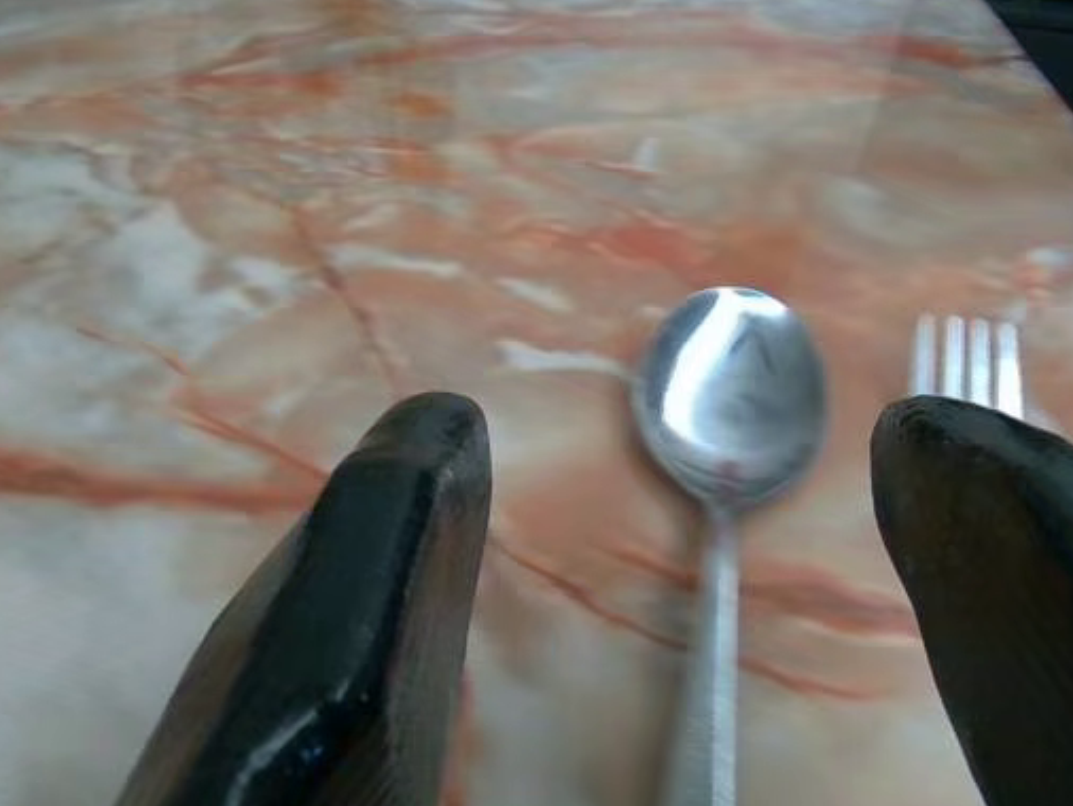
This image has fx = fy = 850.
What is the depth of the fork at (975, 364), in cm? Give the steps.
True span ~ 2.6 cm
Edges: (913, 356), (1021, 370)
Span in the image = sqrt((1021 - 913)**2 + (370 - 356)**2) = 109 px
Depth = focal length * true span / span in the image = 850 * 2.6 / 109 = 20.3 cm
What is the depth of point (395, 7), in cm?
42.3
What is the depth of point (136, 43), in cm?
35.6
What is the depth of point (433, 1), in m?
0.433
